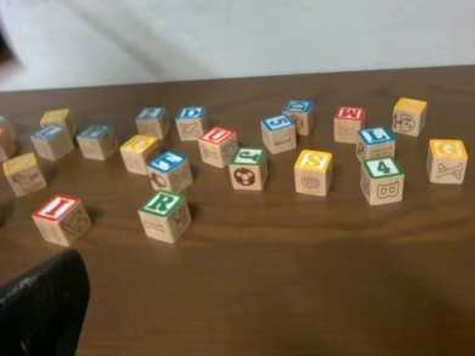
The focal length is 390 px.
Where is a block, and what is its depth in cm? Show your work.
Location: (62, 221)
Opposite edges: (42, 237), (81, 204)
Apparent size = √((81 - 42)² + (237 - 204)²) = 51 px
Physical size ≈ 4.4 cm
Distance = focal length · physical size / apparent size = 390 · 4.4 / 51 = 33.6 cm
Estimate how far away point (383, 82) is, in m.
0.563
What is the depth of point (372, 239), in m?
0.316
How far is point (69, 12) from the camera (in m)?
0.587
